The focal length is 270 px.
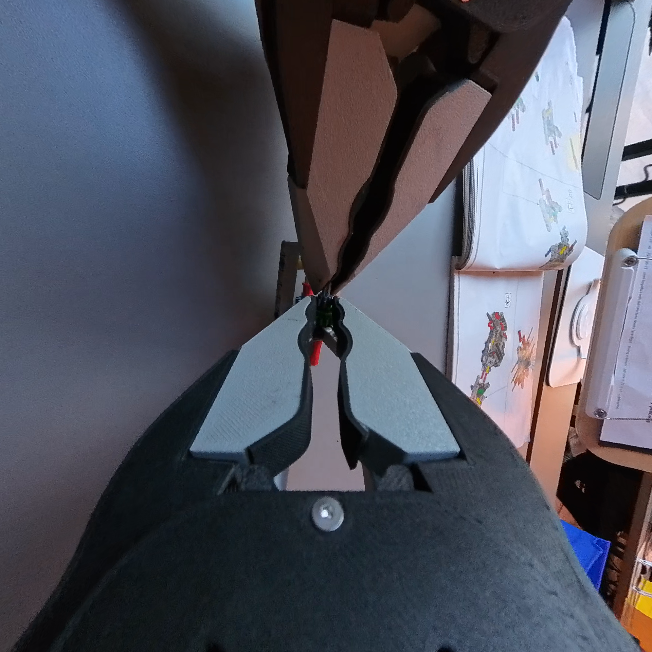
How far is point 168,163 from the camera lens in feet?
0.45

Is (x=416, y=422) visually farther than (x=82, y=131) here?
No

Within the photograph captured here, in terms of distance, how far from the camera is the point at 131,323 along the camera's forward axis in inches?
5.40

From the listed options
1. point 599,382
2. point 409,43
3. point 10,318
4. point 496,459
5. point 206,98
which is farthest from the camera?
point 599,382

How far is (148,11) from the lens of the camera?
0.12 m

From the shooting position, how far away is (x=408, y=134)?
9.4 centimetres

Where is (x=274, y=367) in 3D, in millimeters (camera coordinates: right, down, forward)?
(-17, 13, 89)

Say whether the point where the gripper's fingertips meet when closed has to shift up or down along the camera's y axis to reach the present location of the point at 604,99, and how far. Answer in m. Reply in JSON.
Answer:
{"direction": "up", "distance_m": 0.309}

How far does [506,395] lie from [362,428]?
1.233 ft

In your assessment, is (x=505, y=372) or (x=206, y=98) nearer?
(x=206, y=98)

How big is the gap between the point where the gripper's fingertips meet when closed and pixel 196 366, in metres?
0.08

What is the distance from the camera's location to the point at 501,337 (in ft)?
1.06

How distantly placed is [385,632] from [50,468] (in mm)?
167

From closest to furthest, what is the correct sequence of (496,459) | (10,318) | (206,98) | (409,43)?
1. (496,459)
2. (409,43)
3. (10,318)
4. (206,98)

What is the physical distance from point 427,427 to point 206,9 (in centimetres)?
21.0

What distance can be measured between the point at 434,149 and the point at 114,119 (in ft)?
0.46

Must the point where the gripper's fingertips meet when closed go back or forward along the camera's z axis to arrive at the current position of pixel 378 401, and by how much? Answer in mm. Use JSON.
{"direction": "back", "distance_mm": 76}

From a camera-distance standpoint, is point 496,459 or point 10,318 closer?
point 496,459

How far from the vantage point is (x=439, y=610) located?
0.129ft

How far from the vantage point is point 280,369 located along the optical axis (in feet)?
0.29

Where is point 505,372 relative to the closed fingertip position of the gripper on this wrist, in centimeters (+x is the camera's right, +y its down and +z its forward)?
(22.9, 7.3, 19.5)

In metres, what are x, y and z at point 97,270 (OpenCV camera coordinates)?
(-0.106, -0.026, 0.127)

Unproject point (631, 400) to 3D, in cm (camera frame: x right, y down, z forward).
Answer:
(38.2, 9.3, 34.2)

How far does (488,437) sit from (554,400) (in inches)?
21.18

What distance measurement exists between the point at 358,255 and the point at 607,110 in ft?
1.83

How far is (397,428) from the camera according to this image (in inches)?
2.75

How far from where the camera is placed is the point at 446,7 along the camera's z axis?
0.08 metres
